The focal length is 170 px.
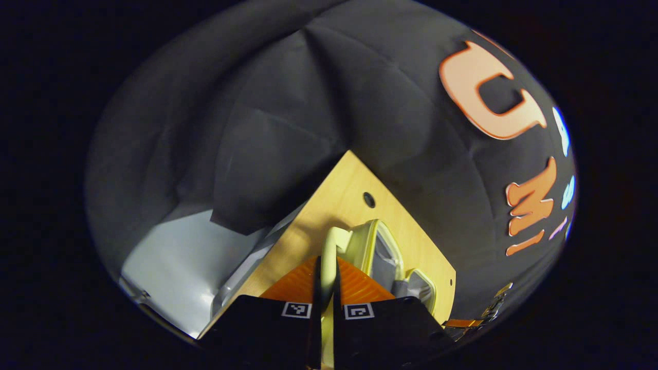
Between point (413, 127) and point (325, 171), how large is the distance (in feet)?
1.31

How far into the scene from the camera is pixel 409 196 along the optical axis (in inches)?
23.12

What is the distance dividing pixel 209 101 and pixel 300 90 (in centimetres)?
29.1

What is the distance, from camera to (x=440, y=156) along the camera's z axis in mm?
428

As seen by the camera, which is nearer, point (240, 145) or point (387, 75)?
point (387, 75)

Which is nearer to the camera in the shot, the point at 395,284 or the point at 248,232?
the point at 395,284

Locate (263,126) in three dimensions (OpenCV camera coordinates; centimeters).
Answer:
(-21.7, -23.5, 49.1)

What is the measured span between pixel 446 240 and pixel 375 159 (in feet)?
1.92

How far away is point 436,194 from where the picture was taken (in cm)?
52.3

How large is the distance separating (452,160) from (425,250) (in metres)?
0.46

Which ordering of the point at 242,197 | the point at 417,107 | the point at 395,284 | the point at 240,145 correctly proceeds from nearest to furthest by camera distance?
the point at 395,284, the point at 417,107, the point at 240,145, the point at 242,197

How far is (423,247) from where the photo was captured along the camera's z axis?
59.3cm

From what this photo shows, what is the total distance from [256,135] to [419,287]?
0.78 meters

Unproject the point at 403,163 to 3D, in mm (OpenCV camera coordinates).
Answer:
(259, -94, 516)

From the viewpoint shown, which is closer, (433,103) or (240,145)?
(433,103)

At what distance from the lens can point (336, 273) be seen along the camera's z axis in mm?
108

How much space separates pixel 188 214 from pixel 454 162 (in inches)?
50.89

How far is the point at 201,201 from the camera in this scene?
0.68 m

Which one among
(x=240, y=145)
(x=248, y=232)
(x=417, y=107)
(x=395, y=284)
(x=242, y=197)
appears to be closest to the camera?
(x=395, y=284)

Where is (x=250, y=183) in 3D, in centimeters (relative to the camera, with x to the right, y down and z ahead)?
(-33.7, -2.0, 65.5)

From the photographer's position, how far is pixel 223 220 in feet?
2.65

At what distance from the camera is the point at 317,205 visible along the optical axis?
35.8 centimetres

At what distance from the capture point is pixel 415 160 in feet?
1.59
